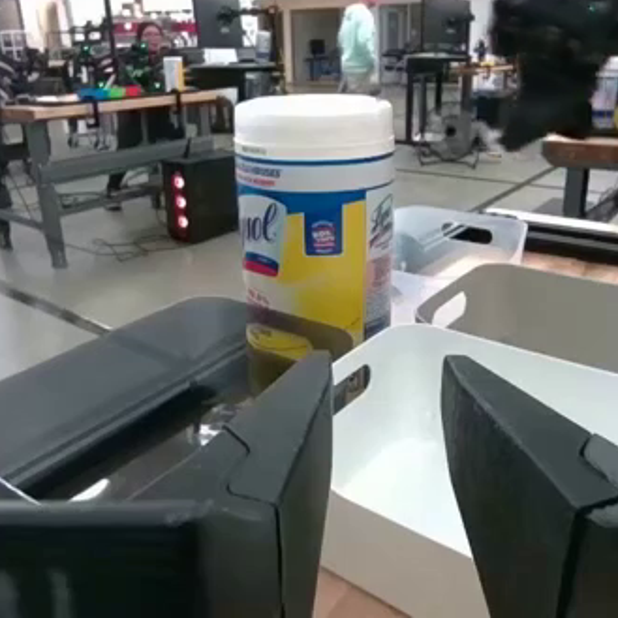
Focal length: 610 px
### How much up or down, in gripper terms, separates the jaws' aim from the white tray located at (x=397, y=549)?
down by 14.2 cm

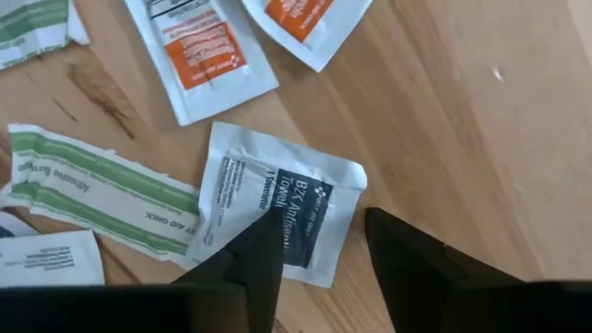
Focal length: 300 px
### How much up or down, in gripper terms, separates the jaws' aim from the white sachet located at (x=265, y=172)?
up by 2.2 cm

